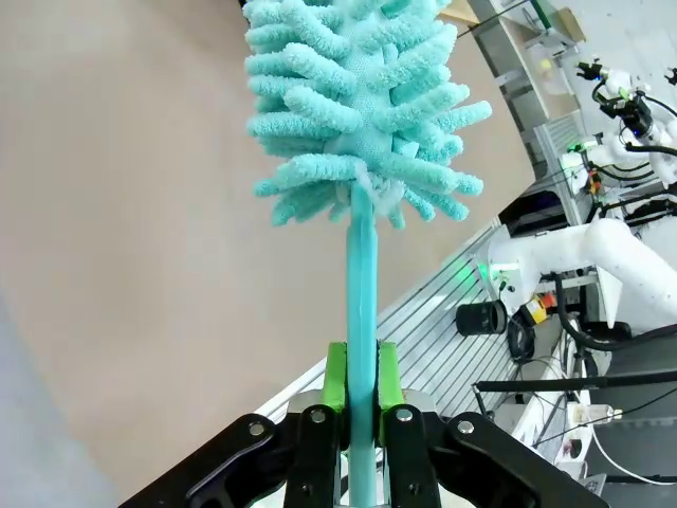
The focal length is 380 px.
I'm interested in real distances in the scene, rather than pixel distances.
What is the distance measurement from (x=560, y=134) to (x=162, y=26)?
2.148m

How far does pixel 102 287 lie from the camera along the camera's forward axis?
1.055 ft

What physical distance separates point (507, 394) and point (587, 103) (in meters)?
2.443

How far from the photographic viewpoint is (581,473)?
87.6 cm

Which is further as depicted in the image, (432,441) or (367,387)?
(367,387)

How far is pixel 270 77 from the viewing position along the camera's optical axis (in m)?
0.105

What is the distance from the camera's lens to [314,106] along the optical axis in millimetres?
96

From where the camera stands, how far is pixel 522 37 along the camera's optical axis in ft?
5.535

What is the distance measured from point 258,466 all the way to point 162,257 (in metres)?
0.321

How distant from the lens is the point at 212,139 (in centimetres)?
41.9

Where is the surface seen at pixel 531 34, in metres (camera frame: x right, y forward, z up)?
(1.146, 1.802, 1.339)

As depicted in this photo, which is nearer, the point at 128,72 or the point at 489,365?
the point at 128,72

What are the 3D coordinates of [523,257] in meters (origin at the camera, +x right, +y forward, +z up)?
(0.487, 0.936, 0.006)

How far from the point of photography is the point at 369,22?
0.101m

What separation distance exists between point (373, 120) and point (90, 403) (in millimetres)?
356

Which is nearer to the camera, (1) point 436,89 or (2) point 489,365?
(1) point 436,89

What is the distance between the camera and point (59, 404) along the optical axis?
27.3 centimetres
